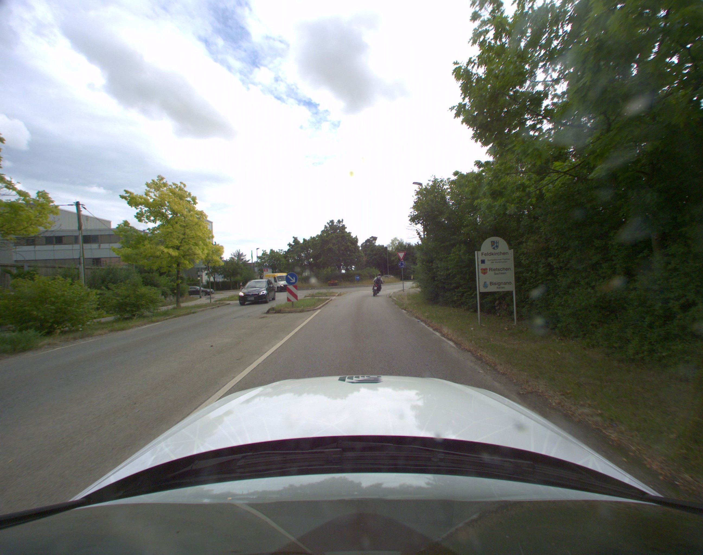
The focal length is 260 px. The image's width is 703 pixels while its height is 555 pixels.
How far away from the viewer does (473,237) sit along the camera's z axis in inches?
449

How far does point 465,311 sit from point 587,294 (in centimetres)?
542

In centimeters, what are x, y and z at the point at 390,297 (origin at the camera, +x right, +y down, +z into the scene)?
(233, 147, 1817)

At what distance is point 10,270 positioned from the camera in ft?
45.7

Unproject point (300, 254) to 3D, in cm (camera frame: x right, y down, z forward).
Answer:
(-864, -331, 4041)

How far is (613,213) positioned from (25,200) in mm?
14190

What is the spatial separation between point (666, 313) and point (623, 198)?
185 centimetres

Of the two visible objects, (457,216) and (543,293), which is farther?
(457,216)

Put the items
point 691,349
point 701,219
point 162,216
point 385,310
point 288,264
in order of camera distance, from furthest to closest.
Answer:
point 288,264 > point 162,216 > point 385,310 > point 691,349 > point 701,219

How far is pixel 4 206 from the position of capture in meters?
7.86

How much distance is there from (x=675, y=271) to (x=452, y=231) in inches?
299

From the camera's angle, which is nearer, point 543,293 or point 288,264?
point 543,293

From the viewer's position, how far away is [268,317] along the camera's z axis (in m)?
10.4

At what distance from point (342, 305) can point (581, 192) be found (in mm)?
10945

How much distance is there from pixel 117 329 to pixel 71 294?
1.77 m

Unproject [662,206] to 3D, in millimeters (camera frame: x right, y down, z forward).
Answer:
(4500, -1011, 3861)

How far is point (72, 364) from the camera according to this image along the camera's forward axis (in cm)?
538

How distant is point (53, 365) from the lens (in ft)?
17.5

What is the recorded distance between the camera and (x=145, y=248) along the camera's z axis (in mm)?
14664

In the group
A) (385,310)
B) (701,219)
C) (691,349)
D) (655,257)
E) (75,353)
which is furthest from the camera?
(385,310)

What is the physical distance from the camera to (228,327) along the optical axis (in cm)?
855

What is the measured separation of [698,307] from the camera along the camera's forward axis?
3.39 meters

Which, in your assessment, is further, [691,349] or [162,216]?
[162,216]
